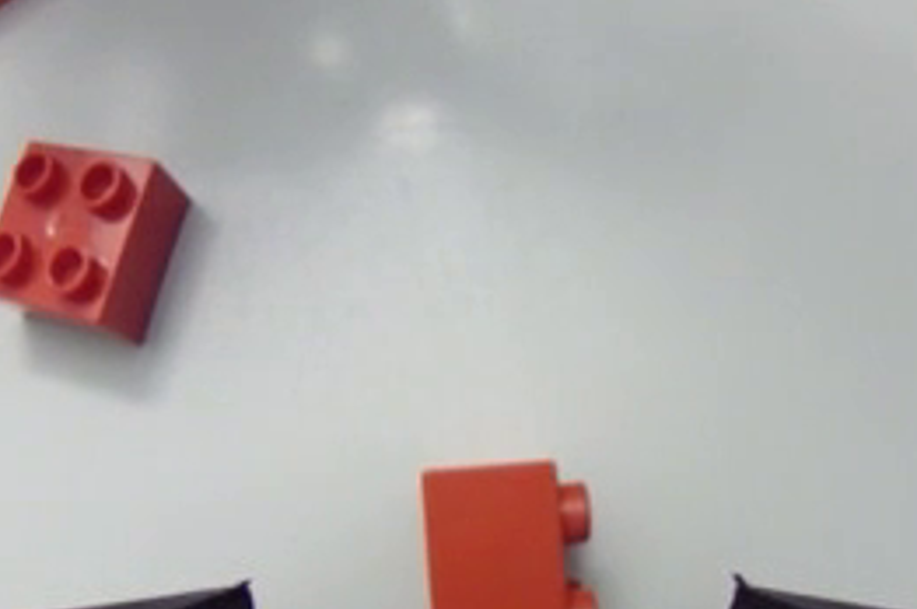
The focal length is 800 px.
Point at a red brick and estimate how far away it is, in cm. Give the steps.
Location: (502, 572)
Endpoints: (427, 582), (570, 571)
Apparent span = √((570 − 427)² + (582 − 571)²) = 143 px
Physical span ≈ 2.0 cm
Distance from the camera = focal length × physical span / apparent span = 800 × 2.0 / 143 = 11.2 cm
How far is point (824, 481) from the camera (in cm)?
14.1
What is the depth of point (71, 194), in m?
0.13
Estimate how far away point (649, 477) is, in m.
0.14
